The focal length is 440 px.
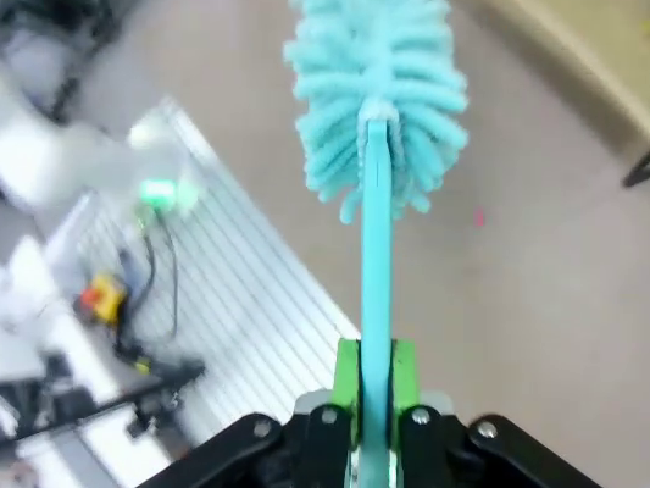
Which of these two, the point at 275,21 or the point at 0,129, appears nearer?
the point at 0,129

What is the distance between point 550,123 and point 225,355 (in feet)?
2.25

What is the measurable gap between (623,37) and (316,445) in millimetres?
453

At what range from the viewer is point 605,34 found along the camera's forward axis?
1.100 feet

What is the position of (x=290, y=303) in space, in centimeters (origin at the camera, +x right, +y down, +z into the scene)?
(-6.1, 10.4, 77.0)

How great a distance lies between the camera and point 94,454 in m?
0.82

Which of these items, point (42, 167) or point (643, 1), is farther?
point (42, 167)

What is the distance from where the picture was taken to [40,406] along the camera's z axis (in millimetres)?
840

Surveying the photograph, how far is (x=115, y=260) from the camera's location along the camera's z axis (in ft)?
2.97

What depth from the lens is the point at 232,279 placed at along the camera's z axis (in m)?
0.81

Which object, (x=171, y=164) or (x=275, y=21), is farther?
(x=171, y=164)

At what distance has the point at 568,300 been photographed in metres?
0.50

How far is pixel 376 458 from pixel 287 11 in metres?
0.66

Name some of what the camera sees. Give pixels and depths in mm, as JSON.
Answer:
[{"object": "duster", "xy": [377, 66], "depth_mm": 140}, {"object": "shelf", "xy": [615, 17], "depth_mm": 330}]

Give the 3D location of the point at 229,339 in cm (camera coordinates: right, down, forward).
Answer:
(-18.2, 18.2, 81.2)

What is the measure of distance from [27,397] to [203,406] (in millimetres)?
449

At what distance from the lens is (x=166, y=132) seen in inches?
33.86

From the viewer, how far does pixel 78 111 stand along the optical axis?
1.99 m
